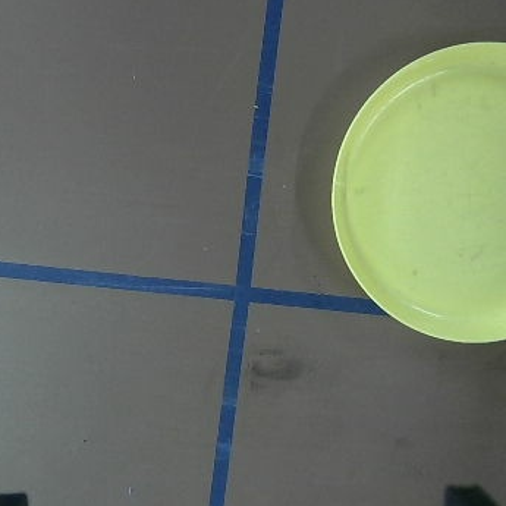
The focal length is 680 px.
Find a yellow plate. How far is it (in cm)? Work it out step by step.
Location: (481, 191)
Opposite edges: (480, 43), (480, 342)
Apparent size = 342 - 43 = 299 px
True size ≈ 18.6 cm
Depth = focal length × true size / apparent size = 680 × 18.6 / 299 = 42.3 cm
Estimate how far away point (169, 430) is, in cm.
45.1
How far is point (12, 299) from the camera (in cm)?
44.1
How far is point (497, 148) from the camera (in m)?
0.43
